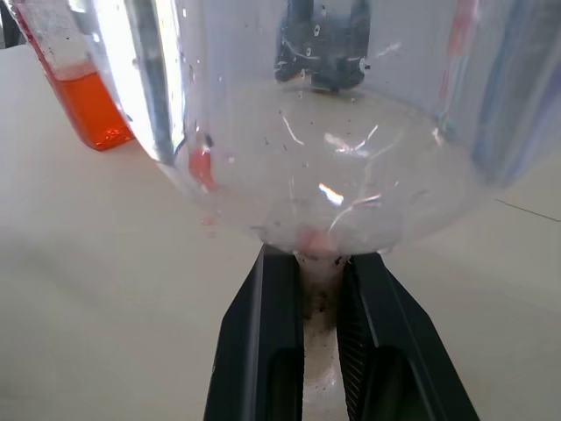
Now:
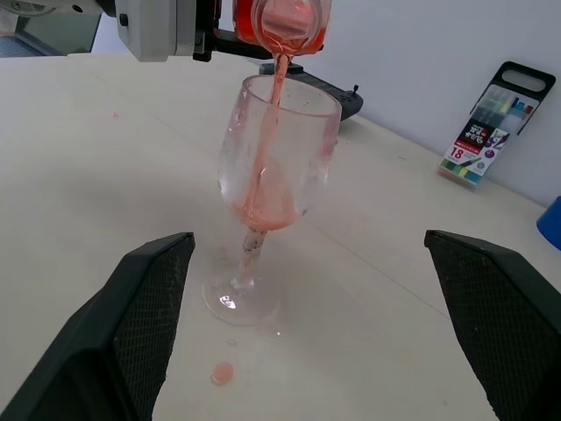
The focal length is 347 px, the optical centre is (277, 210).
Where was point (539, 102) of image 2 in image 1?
out of view
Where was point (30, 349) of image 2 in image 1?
out of view
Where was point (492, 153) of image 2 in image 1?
out of view
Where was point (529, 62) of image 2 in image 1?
out of view
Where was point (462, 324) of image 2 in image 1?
on the gripper
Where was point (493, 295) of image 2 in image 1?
on the gripper
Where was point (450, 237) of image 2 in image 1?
on the gripper
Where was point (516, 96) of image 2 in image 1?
out of view
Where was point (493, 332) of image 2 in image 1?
on the gripper
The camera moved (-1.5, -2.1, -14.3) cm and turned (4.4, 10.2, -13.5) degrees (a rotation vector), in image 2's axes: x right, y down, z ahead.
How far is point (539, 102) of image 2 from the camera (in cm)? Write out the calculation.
In image 1: out of view, so can't triangulate
Depth by eye ≈ 51.2 cm
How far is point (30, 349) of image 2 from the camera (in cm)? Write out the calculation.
In image 1: out of view, so can't triangulate
Depth by eye ≈ 20.5 cm
